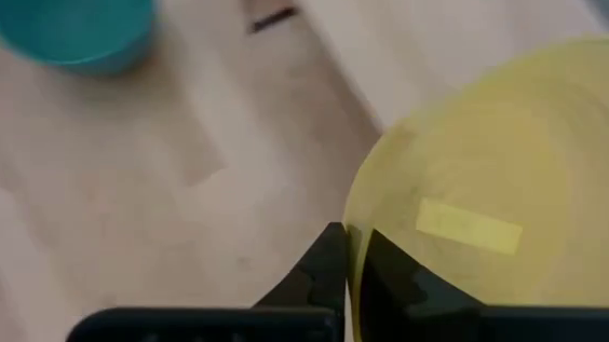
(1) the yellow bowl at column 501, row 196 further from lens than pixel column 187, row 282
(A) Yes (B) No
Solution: (B) No
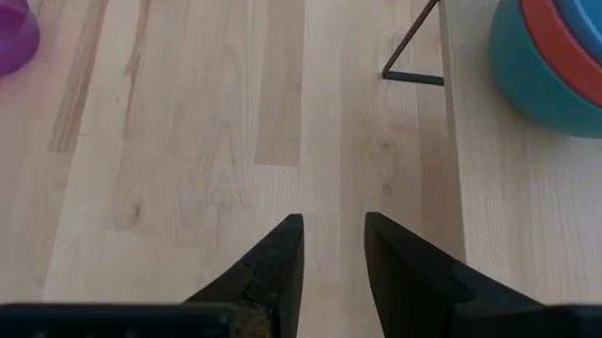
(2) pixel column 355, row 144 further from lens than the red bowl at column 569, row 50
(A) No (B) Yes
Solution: (B) Yes
